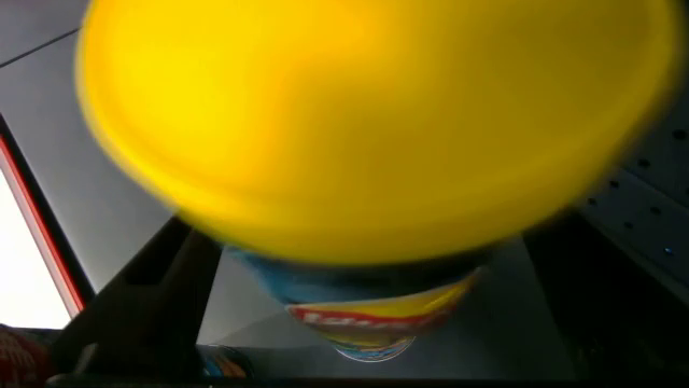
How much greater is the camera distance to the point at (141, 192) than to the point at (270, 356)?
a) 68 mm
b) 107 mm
a

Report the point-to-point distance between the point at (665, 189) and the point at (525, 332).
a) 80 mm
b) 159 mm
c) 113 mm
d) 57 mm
c

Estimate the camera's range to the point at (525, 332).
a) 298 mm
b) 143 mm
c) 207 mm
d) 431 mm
c

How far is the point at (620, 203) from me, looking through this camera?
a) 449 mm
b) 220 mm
b

